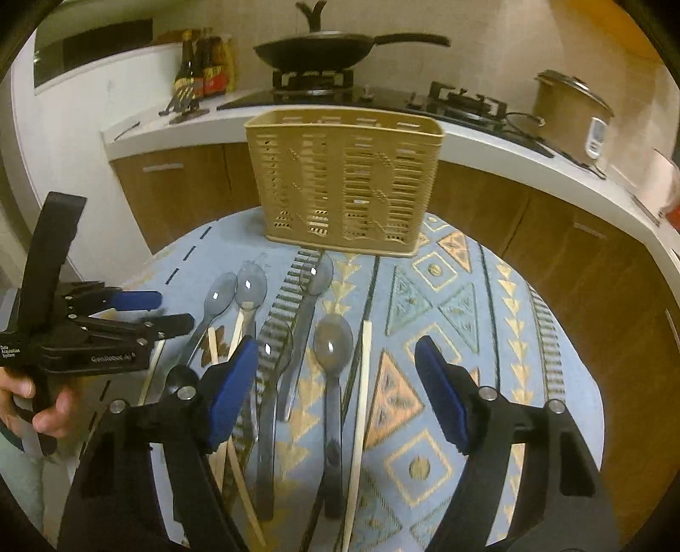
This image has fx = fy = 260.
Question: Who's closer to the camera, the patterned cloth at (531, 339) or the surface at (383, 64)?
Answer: The patterned cloth at (531, 339).

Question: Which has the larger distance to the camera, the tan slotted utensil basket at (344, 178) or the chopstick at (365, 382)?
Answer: The tan slotted utensil basket.

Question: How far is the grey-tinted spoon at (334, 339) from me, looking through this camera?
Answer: 0.22 meters.

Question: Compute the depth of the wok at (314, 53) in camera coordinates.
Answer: 0.42 meters.

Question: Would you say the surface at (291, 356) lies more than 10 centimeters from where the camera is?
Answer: Yes.

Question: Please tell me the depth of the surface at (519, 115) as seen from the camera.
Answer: 0.53 meters.

